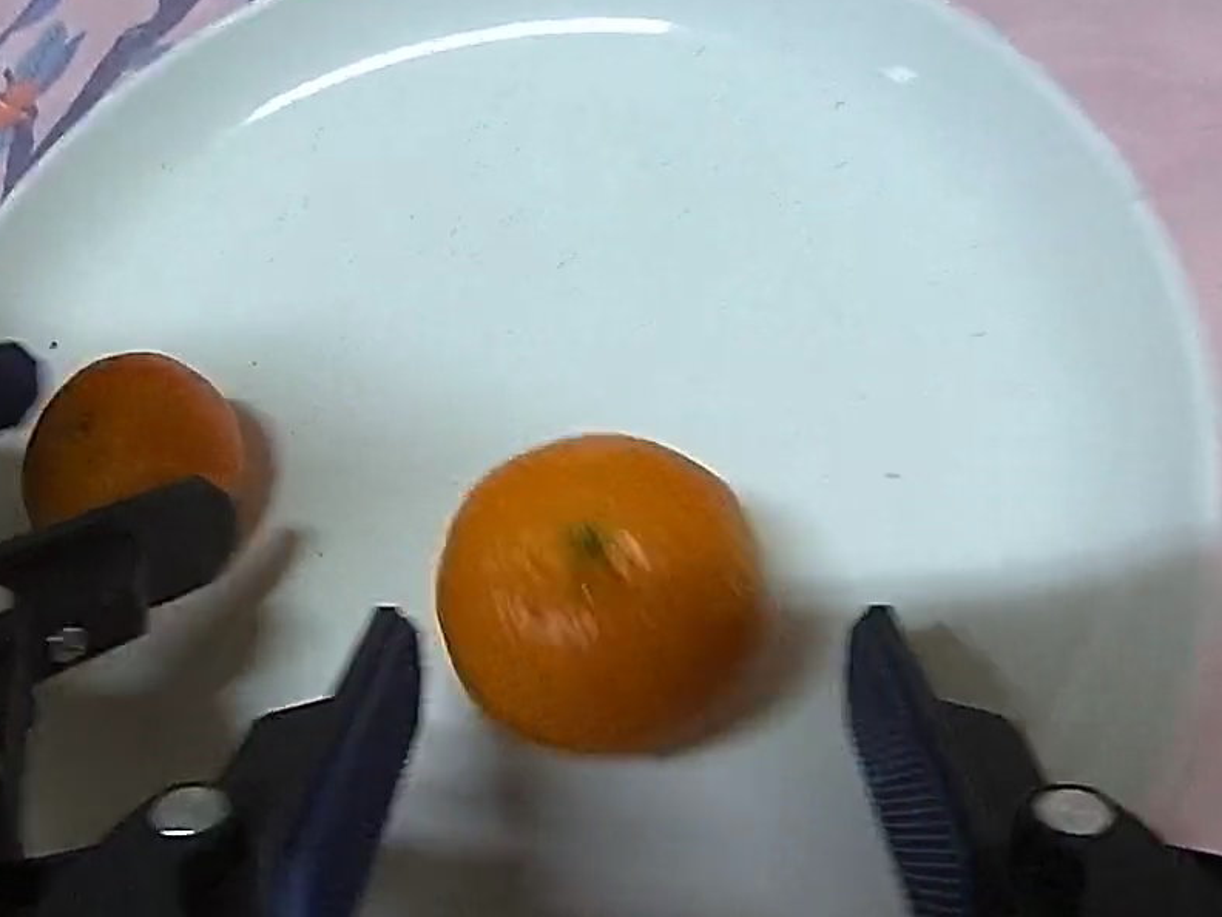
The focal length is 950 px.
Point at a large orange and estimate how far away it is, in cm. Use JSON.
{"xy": [600, 607], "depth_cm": 11.2}
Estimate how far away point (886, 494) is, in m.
0.15
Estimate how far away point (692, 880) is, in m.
0.12
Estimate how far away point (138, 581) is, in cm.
11.6
